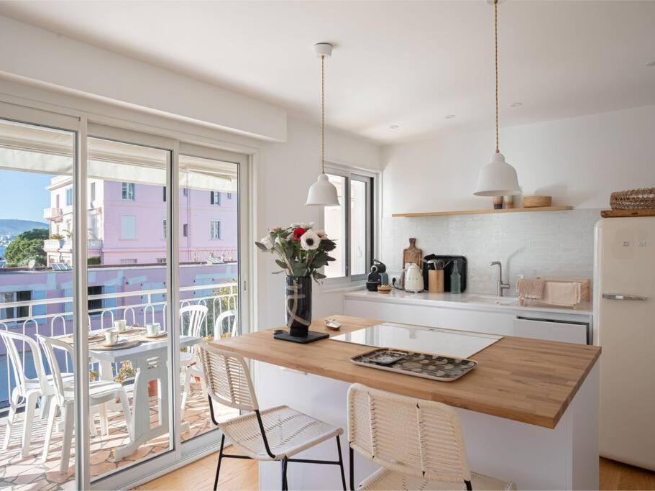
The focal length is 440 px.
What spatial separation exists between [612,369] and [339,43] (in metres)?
2.68

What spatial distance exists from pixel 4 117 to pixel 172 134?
35.6 inches

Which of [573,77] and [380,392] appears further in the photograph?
[573,77]

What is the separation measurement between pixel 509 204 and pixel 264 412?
2.90 metres

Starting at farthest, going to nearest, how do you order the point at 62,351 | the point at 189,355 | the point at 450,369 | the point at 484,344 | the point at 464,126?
the point at 464,126 → the point at 189,355 → the point at 62,351 → the point at 484,344 → the point at 450,369

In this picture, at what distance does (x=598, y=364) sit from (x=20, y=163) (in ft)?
9.81

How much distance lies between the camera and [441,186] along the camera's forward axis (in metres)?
4.47

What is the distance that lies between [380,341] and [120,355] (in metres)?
1.66

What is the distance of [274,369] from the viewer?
234 cm

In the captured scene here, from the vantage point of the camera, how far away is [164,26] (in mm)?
2159

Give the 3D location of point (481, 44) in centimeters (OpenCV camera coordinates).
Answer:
(83, -108, 235)

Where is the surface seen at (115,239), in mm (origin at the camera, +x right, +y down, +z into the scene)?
(-1299, -39, 2737)

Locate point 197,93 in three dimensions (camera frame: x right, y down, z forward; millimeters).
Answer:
(-845, -987, 2887)

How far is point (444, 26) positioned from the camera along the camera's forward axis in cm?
216

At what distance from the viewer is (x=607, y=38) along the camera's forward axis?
7.39ft

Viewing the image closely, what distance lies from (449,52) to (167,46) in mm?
1547

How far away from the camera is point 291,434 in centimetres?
191

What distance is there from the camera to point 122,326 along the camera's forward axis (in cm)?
277

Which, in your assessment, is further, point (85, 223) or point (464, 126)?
point (464, 126)

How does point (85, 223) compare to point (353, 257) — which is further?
point (353, 257)

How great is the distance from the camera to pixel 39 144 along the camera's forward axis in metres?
2.40

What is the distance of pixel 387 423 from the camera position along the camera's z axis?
4.49ft

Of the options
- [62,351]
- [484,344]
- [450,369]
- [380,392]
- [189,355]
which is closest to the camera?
[380,392]
